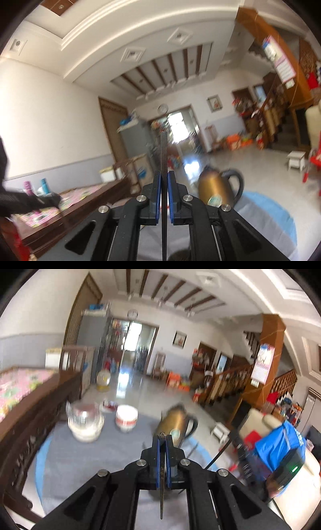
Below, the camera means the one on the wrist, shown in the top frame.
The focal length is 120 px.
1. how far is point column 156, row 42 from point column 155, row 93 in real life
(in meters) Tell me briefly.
My estimate is 2.44 metres.
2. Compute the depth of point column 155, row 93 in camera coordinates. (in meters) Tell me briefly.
That's 4.16 metres.
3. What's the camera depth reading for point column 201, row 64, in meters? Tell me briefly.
Around 3.05 metres.
